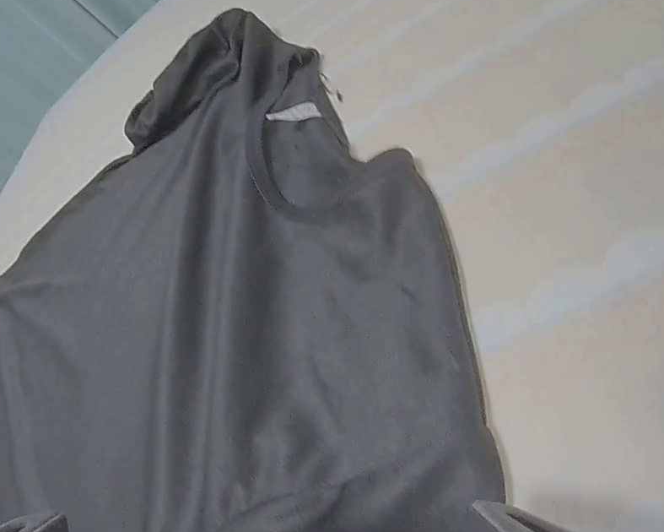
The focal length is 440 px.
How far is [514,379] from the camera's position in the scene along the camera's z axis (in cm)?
14.0

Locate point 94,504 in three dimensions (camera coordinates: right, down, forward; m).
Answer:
(-0.134, 0.138, 0.206)

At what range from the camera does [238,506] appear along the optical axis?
16.2cm

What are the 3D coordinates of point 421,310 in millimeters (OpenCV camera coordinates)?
(35, 17, 171)

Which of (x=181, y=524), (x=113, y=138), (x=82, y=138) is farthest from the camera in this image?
(x=82, y=138)

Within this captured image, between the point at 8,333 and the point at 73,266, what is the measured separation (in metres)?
0.128

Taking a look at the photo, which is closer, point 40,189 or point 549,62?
point 549,62

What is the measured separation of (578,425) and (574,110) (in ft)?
0.439

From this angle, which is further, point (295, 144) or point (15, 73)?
point (15, 73)

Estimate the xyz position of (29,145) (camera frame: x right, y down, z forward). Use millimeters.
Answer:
(-949, -405, 1175)

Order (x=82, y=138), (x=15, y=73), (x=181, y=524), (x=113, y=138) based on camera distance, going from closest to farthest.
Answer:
(x=181, y=524), (x=113, y=138), (x=82, y=138), (x=15, y=73)

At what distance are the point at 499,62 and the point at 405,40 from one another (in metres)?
0.084

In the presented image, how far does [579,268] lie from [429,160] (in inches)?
3.72

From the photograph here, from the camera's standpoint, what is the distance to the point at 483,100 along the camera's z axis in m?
0.216

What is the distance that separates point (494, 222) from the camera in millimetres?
177

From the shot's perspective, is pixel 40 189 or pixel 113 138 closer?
pixel 113 138

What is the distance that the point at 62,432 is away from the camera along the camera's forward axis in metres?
0.257

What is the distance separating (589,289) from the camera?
14.1 centimetres

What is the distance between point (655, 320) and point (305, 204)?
0.173 meters

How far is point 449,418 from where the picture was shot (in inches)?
5.57

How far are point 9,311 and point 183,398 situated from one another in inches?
15.03

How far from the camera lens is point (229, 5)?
58.6cm

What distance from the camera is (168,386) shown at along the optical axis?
221 mm
